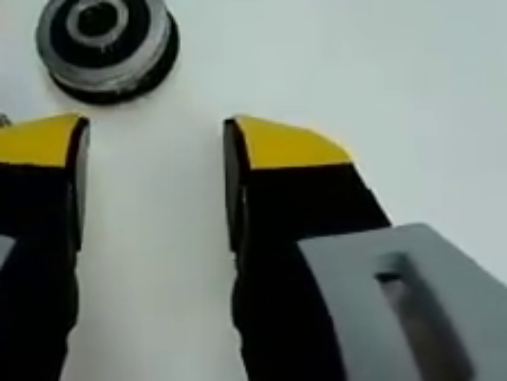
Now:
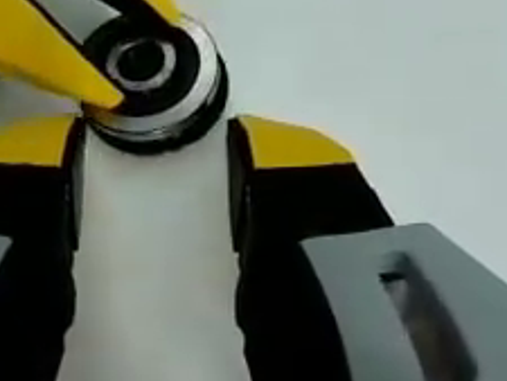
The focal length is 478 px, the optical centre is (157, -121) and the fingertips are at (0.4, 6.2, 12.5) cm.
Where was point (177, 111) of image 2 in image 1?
[131, 63]
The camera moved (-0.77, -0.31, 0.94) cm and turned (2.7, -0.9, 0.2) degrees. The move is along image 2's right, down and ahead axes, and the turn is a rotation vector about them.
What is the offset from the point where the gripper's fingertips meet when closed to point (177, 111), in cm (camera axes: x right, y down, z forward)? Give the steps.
Same point in image 1: (131, 63)
Lens distortion: too large to triangulate
Depth ~ 11.3 cm
Right of the camera ~ 0.5 cm
Down from the camera ~ 6.0 cm
Offset = (right, down, depth) - fingertips = (0.5, 6.0, 11.3) - (0.4, 6.2, 12.5) = (0.1, -0.2, -1.2) cm
Between the fingers? yes
